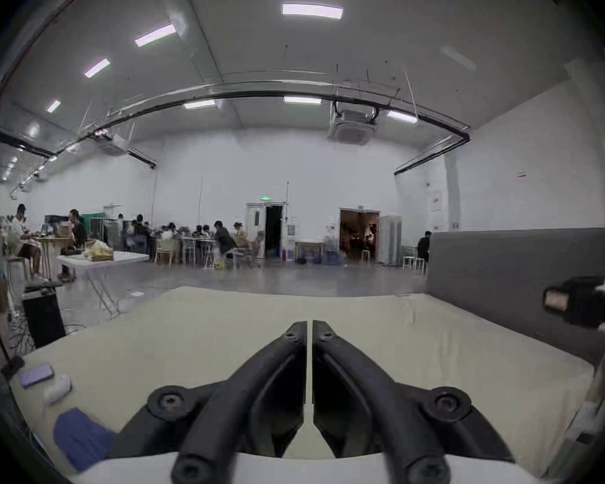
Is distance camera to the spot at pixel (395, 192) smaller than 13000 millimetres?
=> Yes
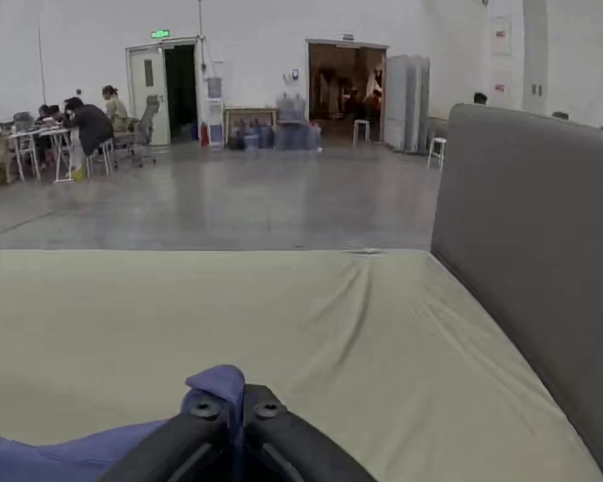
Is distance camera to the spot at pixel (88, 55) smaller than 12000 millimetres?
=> Yes
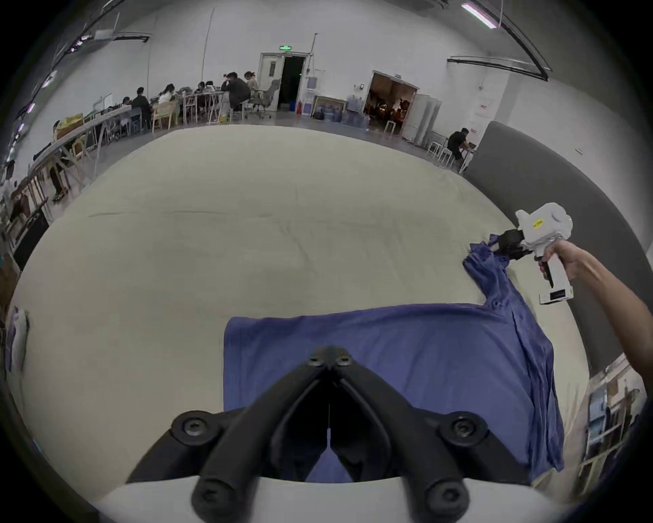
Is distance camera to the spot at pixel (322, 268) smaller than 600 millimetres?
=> Yes
